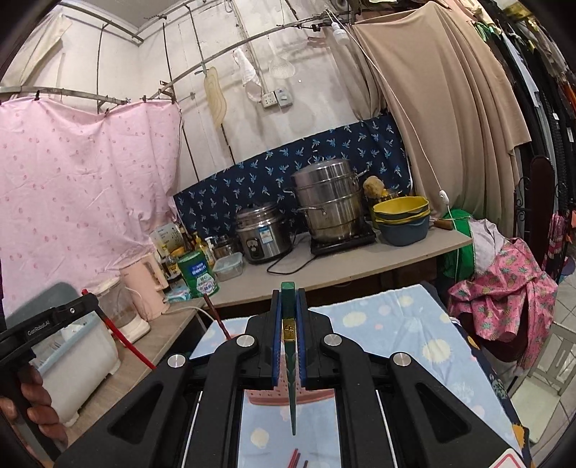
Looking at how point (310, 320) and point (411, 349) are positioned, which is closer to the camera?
point (310, 320)

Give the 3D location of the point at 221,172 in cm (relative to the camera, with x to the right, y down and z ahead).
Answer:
(-40.2, -41.2, 124.4)

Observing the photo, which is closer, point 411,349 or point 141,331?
point 411,349

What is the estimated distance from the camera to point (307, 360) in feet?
0.226

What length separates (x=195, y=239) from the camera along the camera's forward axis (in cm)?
120.6

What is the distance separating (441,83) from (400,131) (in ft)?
1.303

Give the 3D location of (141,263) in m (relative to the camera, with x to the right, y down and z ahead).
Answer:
(-0.580, 0.085, 0.733)

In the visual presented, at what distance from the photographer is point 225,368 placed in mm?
60

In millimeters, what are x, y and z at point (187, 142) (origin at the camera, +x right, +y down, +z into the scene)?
(-698, -683, 1303)

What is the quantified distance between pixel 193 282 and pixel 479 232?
1266 mm

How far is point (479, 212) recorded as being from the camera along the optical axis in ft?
3.125

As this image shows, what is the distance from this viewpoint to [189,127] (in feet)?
4.171

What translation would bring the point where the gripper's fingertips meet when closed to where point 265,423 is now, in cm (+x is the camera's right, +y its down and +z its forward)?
(-4.5, 29.2, 17.5)

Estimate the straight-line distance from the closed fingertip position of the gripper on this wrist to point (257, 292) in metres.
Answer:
0.702

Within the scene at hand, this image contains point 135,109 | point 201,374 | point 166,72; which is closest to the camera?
point 201,374

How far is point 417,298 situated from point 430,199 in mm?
742

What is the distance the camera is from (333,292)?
2.656 feet

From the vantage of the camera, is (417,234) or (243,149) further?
(243,149)

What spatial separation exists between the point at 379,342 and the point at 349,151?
1.010 metres

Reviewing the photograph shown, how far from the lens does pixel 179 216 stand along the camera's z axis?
137.8 centimetres

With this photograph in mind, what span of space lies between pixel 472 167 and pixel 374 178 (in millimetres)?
620

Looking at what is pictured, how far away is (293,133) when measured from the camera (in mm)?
1234

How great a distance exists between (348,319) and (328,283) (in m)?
0.198

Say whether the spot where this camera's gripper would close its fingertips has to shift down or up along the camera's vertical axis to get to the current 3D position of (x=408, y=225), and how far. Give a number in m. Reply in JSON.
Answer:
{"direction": "up", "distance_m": 0.096}

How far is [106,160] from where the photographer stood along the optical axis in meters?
0.809

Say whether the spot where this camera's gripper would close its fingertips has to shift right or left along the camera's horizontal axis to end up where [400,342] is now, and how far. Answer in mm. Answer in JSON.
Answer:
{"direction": "right", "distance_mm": 235}

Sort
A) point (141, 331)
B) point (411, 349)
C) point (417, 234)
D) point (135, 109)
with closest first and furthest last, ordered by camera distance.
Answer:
point (411, 349) < point (141, 331) < point (417, 234) < point (135, 109)
